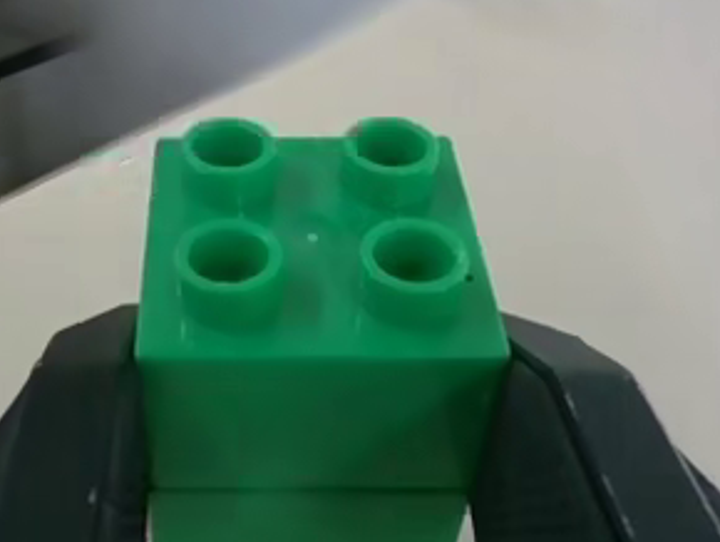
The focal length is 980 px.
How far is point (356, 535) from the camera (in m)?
0.098
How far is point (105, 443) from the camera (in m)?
0.071
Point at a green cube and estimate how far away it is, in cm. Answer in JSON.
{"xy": [314, 331], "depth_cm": 8.3}
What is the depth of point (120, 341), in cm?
8.3
